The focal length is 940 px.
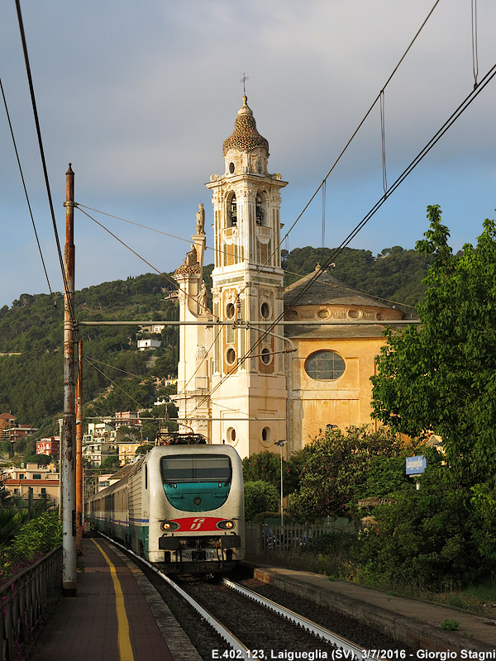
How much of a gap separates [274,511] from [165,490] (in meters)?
41.2

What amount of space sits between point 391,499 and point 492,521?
4189mm

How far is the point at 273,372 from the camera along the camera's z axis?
78.9m

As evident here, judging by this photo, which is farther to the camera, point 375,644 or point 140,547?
point 140,547

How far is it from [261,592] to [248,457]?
176ft

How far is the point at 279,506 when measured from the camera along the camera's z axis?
223 ft

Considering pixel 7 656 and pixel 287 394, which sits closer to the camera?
pixel 7 656

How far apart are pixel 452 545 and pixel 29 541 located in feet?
33.0

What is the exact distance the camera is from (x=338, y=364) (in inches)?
3142

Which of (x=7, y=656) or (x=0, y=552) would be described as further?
(x=0, y=552)

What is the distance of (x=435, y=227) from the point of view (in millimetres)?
24906

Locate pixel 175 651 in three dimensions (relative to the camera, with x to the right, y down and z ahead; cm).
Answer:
(-98, 433, 1262)

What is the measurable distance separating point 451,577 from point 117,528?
25.4 meters

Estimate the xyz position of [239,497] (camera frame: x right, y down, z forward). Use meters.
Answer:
(-0.23, 4.44, 24.86)

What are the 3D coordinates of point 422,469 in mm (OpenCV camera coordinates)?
(4381, 3507, 23578)

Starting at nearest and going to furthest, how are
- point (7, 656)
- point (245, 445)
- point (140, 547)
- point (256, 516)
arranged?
point (7, 656), point (140, 547), point (256, 516), point (245, 445)

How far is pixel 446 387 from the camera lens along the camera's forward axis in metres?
22.9

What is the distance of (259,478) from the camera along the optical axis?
70688 mm

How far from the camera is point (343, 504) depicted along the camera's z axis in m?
57.7

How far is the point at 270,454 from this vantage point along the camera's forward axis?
243 ft

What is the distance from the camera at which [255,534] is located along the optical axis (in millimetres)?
34031

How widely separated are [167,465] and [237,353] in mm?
54227

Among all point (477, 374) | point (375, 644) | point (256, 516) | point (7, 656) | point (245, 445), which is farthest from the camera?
point (245, 445)
